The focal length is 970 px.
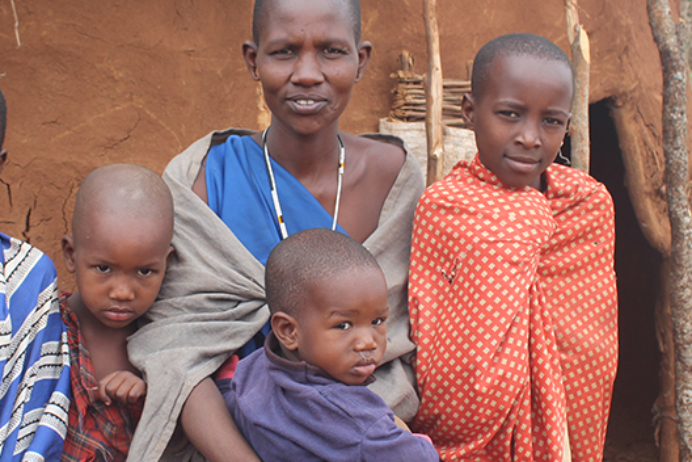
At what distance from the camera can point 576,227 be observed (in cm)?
260

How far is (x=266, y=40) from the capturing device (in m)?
2.37

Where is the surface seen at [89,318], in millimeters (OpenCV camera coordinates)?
(-613, 208, 2267)

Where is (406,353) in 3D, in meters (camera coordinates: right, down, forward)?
(0.15, 0.31, 2.42)

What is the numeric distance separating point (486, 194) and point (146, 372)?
0.96 meters

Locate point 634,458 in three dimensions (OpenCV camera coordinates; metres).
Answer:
(1.41, 1.12, 4.85)

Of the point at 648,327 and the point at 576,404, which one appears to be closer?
the point at 576,404

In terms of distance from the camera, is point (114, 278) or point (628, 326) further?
point (628, 326)

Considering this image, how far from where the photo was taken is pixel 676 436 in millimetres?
4583

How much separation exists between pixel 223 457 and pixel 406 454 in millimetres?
402

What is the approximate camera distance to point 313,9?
2.35 meters

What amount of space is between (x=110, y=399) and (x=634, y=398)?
12.0 feet

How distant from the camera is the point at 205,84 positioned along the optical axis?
11.2 ft

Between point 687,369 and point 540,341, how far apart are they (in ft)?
6.85

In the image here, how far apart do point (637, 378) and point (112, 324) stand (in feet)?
12.0

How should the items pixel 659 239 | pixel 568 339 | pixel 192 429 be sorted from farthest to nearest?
1. pixel 659 239
2. pixel 568 339
3. pixel 192 429

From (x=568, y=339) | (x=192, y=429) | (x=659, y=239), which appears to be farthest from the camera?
(x=659, y=239)

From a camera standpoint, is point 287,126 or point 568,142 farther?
point 568,142

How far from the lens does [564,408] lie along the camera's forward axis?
2483 millimetres

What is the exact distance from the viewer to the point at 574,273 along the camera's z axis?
260 centimetres

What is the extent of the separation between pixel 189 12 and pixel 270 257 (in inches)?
61.3

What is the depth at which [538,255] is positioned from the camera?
246 centimetres

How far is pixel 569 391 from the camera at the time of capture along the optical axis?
2552mm
